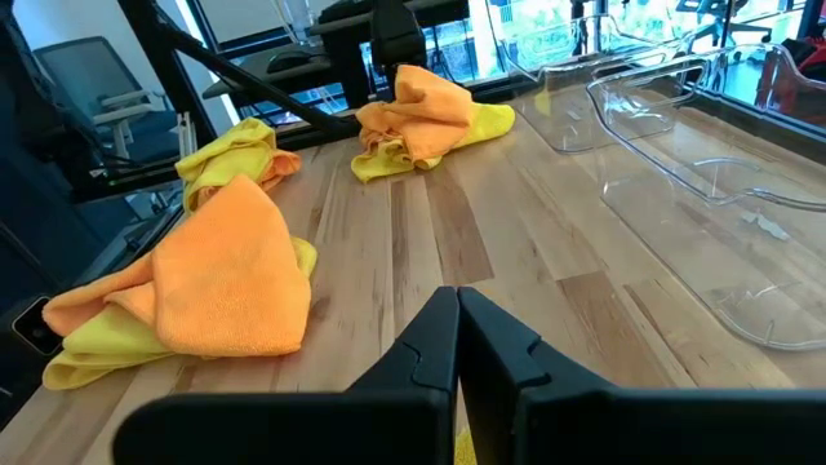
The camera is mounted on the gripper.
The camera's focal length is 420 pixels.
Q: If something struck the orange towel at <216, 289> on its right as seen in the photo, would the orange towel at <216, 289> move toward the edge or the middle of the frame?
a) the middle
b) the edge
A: b
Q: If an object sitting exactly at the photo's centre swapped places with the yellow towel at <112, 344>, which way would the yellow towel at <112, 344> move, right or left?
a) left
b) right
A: b
